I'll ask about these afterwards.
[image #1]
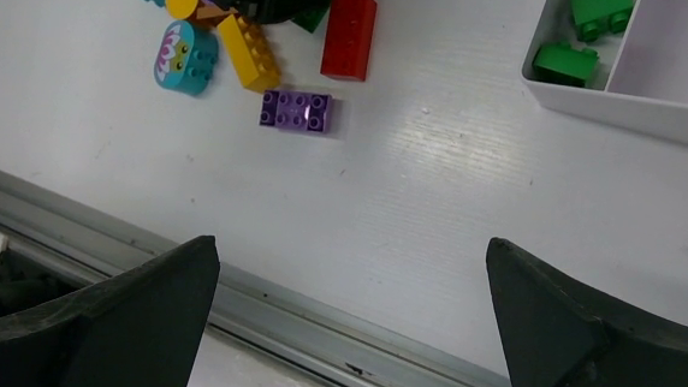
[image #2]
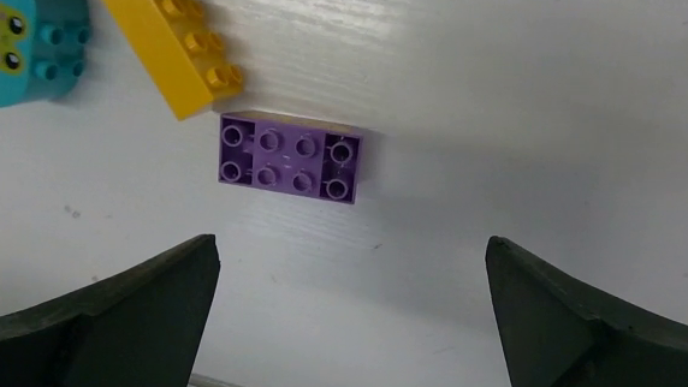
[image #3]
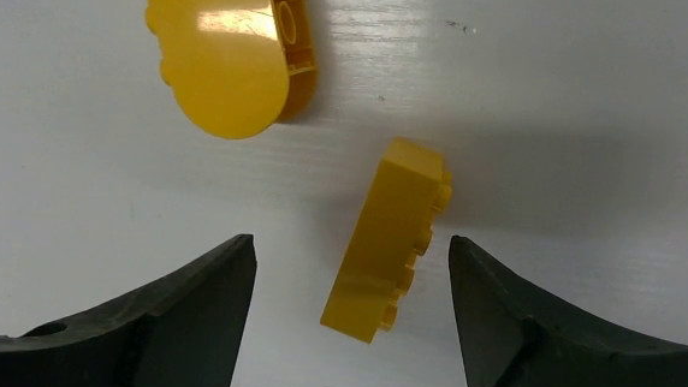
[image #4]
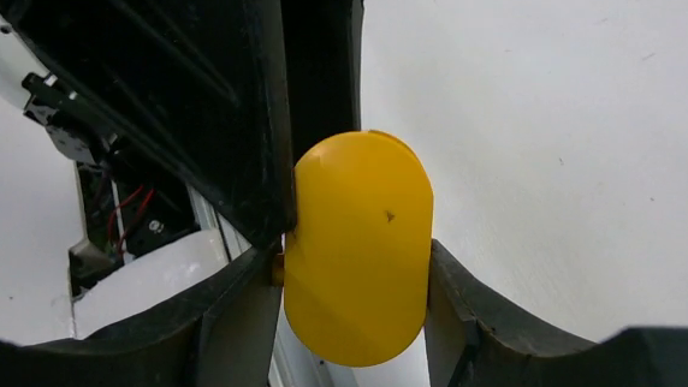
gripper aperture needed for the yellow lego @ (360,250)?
~3.8 cm

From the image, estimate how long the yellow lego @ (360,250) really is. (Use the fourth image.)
~6.5 cm

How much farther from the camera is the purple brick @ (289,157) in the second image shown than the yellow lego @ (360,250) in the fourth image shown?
8.4 cm

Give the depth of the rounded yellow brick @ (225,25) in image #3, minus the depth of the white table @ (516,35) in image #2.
-6.1 cm

